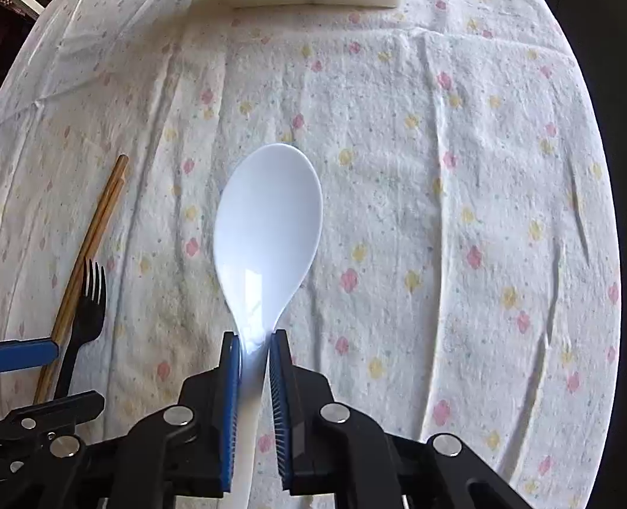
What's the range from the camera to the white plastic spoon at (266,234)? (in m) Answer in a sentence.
From where the picture was taken, the white plastic spoon at (266,234) is about 0.133 m away.

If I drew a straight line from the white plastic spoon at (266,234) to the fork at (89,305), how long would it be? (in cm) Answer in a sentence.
The distance separating the white plastic spoon at (266,234) and the fork at (89,305) is roughly 14.5 cm.

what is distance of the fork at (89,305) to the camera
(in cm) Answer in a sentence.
The distance from the camera to the fork at (89,305) is 19.9 cm.

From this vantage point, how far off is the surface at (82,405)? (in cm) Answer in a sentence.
From the lens, the surface at (82,405) is about 14.7 cm away.

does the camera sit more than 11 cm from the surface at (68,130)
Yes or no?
Yes

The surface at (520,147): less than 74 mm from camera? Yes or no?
No

